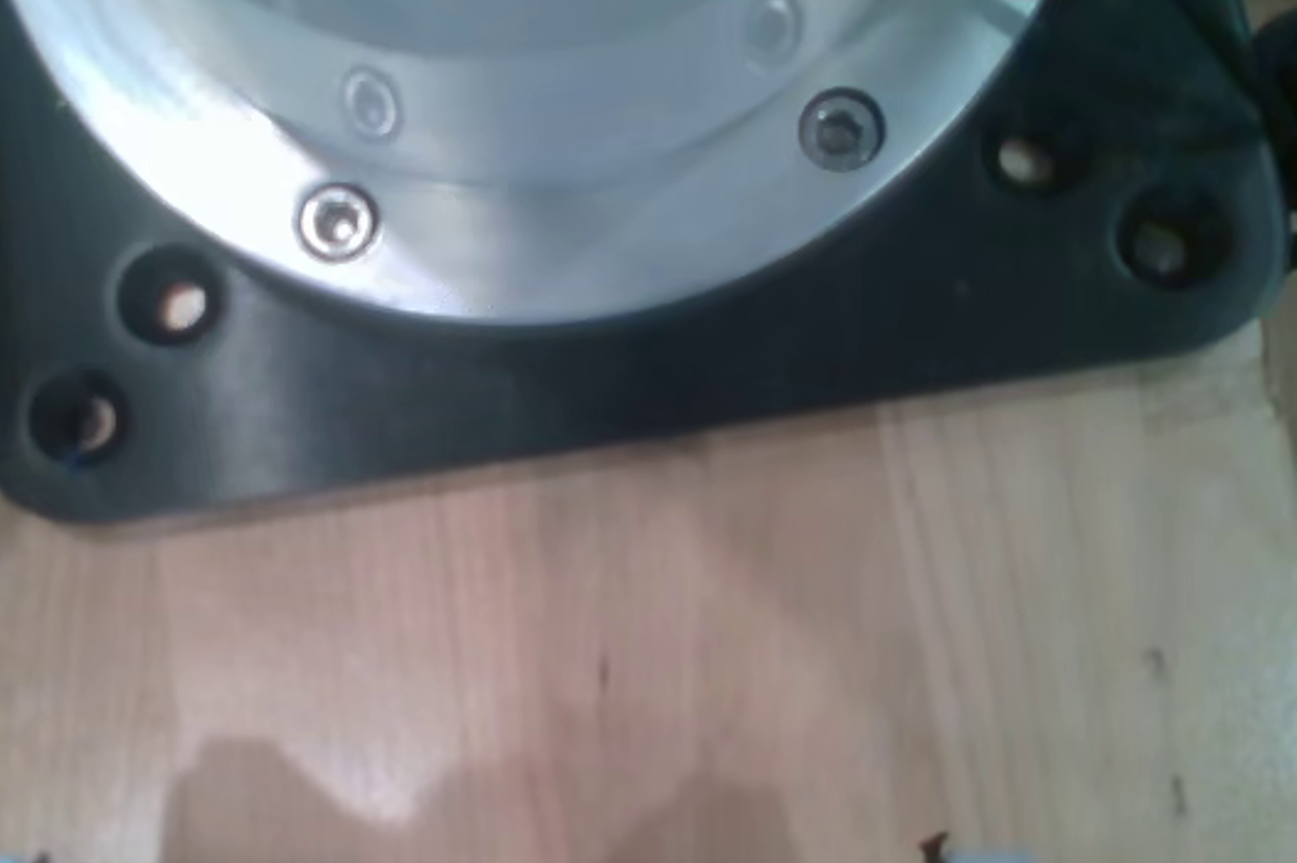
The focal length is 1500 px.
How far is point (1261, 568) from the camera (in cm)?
16.2
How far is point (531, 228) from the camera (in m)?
0.145
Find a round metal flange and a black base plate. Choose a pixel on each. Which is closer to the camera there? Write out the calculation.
Round metal flange: at (570, 94), depth ≈ 11.2 cm
Black base plate: at (965, 279), depth ≈ 16.1 cm
Depths: 11.2 < 16.1
Closer: round metal flange
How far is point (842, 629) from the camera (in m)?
0.166
